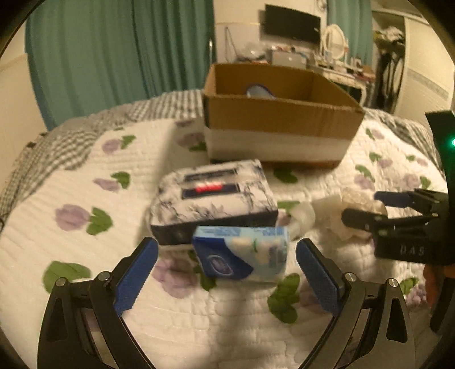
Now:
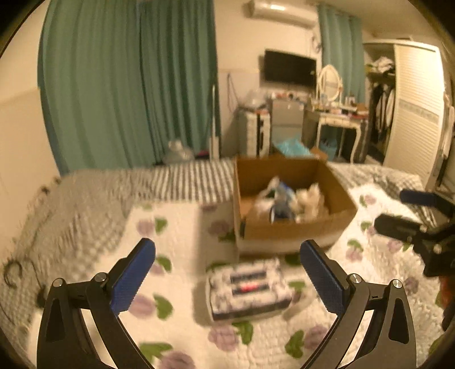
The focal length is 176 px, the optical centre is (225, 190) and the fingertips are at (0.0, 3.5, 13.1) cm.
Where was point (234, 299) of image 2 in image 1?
[183, 204]
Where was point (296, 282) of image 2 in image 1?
[287, 203]
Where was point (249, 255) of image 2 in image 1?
[221, 160]
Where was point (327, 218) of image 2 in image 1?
[326, 106]
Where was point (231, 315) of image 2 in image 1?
[176, 229]
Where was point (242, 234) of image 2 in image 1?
[208, 121]
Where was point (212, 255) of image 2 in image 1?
[177, 166]
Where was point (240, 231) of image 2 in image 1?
[205, 117]
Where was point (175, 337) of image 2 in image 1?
[102, 260]
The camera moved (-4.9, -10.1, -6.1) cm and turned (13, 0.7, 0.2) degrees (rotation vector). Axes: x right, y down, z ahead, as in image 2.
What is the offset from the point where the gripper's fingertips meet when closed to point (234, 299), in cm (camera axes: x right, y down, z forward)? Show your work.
Same point in image 1: (183, 204)
Lens distortion: noticeable, but triangulation still works here
Corrected for the turn = (183, 204) rotated by (-13, -0.7, -0.2) degrees = (179, 246)
Shift in x = 179 - 234 = -55 px
Pixels from centre = 179 - 225 = -46 px
Depth = (focal length * move right - pixels from centre * move ahead) / shift = (176 * (-4.9) - (-46) * (-6.1)) / (-55) = (-862.4 - 280.6) / (-55) = -1143 / (-55) = 20.8 cm
Right of the camera: about 1.3 cm
Down from the camera: about 15.0 cm
From the fingertips = (right, down, depth) - fingertips = (1.3, 15.0, 20.8) - (0.0, 3.5, 13.1) = (1.3, 11.5, 7.7) cm
Is that point where the fingertips would close? no
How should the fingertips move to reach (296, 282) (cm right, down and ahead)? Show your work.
Same point in image 1: (287, 203)
Lens distortion: too large to triangulate
Depth by eye: about 26.1 cm
Right of the camera: about 12.5 cm
Down from the camera: about 16.2 cm
From the fingertips = (right, down, depth) - fingertips = (12.5, 16.2, 26.1) - (0.0, 3.5, 13.1) = (12.5, 12.7, 13.0) cm
Is that point where the fingertips would close? no
